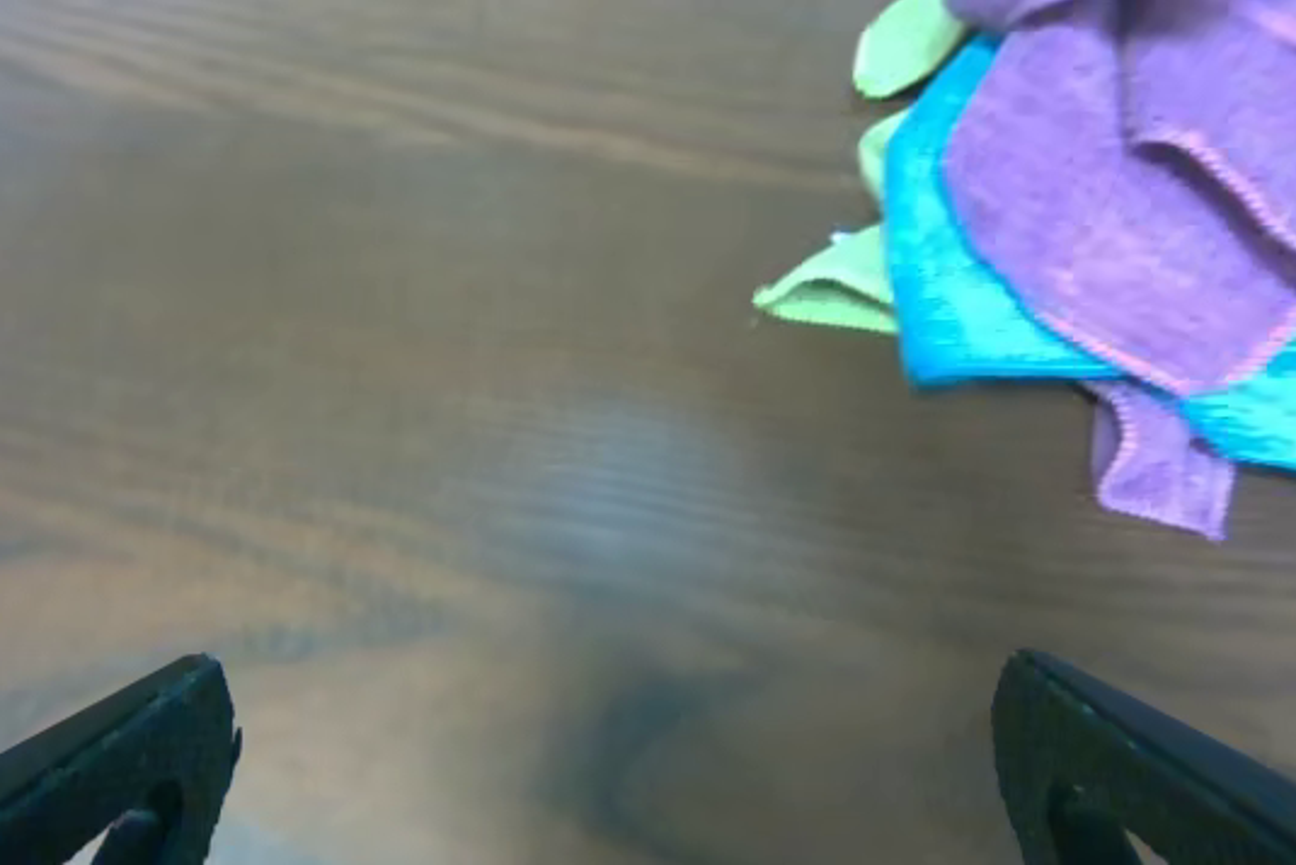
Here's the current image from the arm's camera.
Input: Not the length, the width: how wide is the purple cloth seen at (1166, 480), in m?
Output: Around 0.041 metres across.
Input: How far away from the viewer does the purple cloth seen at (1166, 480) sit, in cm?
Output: I'd say 22.9 centimetres.
